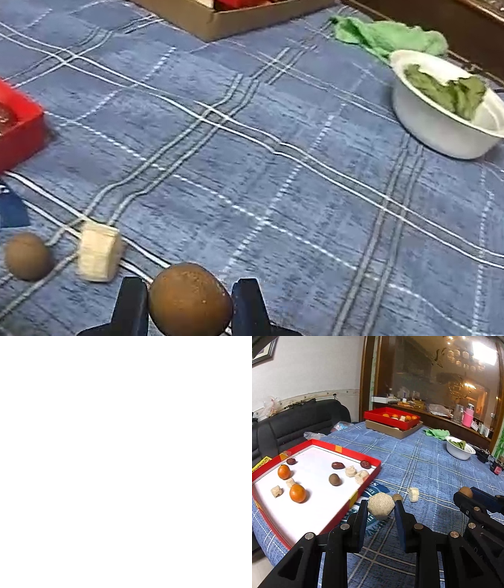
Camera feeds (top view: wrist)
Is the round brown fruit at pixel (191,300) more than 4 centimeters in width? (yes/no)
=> No.
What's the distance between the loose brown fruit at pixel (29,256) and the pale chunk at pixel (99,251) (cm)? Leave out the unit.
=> 3.6
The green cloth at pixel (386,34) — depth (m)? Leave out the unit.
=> 0.545
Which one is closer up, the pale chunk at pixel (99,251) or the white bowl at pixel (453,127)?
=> pale chunk
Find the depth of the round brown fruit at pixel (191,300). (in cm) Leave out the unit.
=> 10.8
